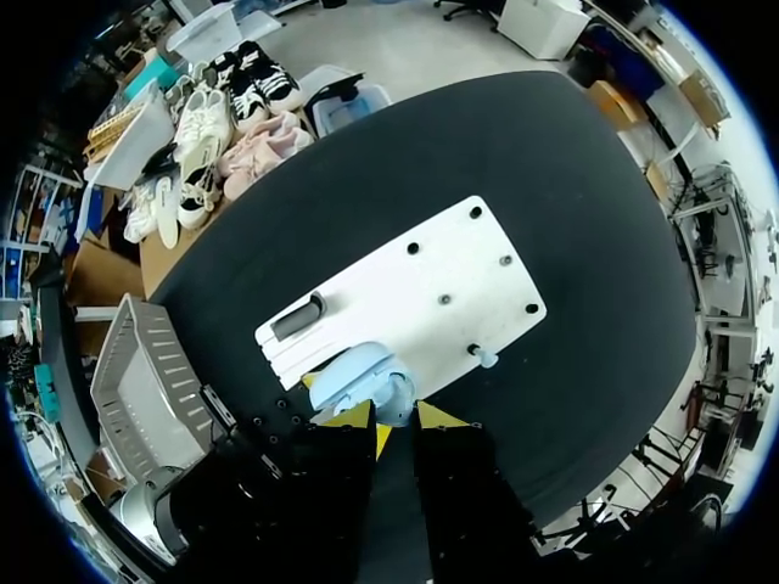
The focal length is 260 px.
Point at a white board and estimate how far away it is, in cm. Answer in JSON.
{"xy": [385, 301], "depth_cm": 26.0}
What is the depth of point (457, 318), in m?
0.258
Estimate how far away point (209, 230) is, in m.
0.274
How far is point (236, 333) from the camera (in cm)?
27.2
